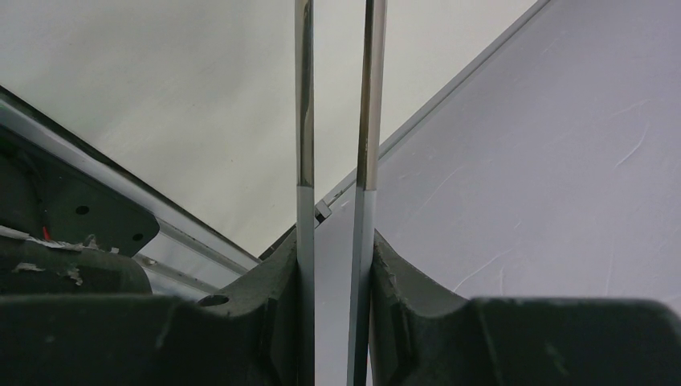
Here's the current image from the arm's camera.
Would you say the surface at [205, 92] lies more than 19 in from where the camera is? (Y/N) N
How far does the surface at [239, 268] lie from the point of view of this shot, in inches? A rough figure will do. 13 in
Can you tell how far the surface at [494, 117] is from the camera, in inches? A rough figure will do. 17 in
How far would I have to move to get from the surface at [182, 212] to the surface at [642, 85] in a straight line, in inches? A rough figure will do. 20 in
what depth is the surface at [598, 245] at
Report lengths in inches. A rough figure will do. 13 in
Estimate the real-world distance between the surface at [239, 268] and the surface at [664, 367]. Report lengths in inches. A rough figure will do. 13 in
Depth reading at the surface at [642, 85], in inches? A rough figure will do. 16 in
